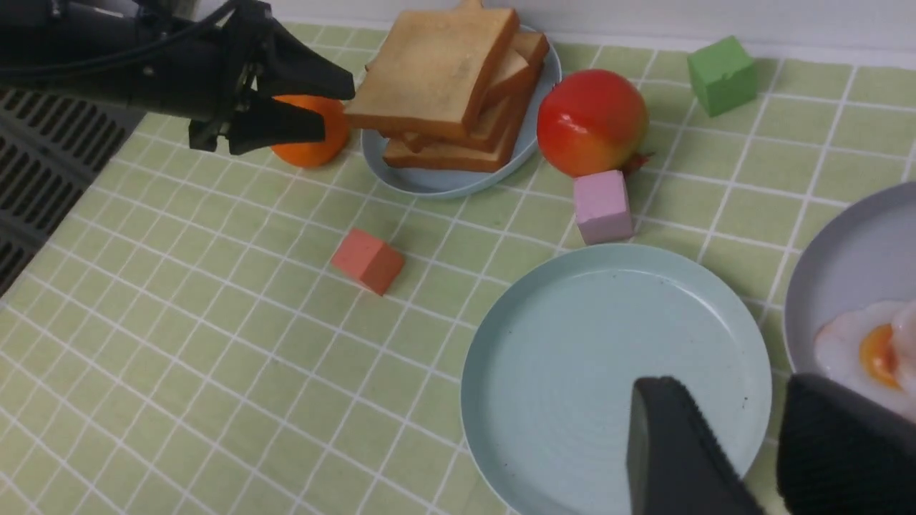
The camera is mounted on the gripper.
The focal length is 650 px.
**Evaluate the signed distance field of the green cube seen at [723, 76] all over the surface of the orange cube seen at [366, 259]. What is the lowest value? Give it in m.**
0.248 m

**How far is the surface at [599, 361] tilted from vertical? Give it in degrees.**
89 degrees

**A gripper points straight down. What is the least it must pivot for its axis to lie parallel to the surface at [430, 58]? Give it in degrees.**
89 degrees

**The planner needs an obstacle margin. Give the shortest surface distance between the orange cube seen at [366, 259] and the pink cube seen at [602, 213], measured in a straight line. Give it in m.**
0.146 m

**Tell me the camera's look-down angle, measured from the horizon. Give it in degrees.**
51 degrees

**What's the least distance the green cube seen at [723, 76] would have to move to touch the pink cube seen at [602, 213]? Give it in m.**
0.083 m

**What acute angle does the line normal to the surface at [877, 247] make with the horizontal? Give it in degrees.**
84 degrees

